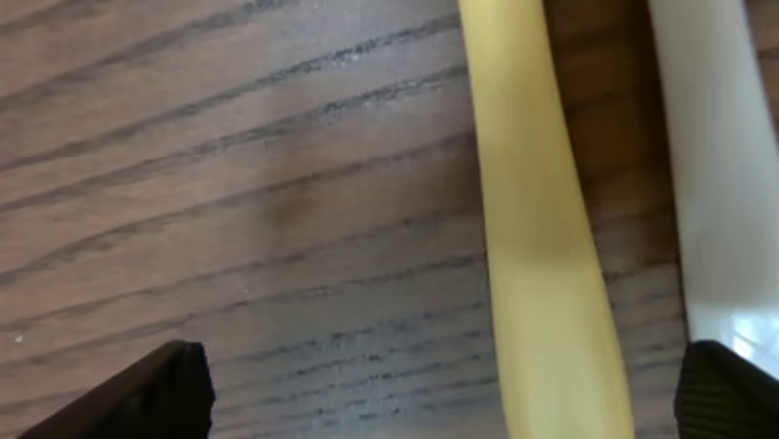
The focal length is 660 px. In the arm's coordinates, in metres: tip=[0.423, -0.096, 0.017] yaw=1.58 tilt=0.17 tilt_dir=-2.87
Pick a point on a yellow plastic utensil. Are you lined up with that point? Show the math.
Yellow plastic utensil: pixel (532, 176)
Going straight down, the gripper lands at: (440, 291)
Error right in the picture ≈ 0.015 m
Error up in the picture ≈ 0.023 m
Picture right, in the arm's axes = (cos(yaw), sin(yaw)) = (cos(1.58), sin(1.58)) = (-0.009, 1.000)
Picture up, in the arm's axes = (-sin(yaw), cos(yaw)) = (-1.000, -0.009)
Move = error right * picture right + error up * picture up = 0.015 * (-0.009, 1.000) + 0.023 * (-1.000, -0.009) = (-0.023, 0.015) m
New position = tip + move = (0.423, -0.096) + (-0.023, 0.015) = (0.400, -0.081) m
Length of the move = sqrt((-0.023)^2 + 0.015^2) = 0.027 m
Lined up (within 0.02 m)? 0.027 >= 0.02, so no
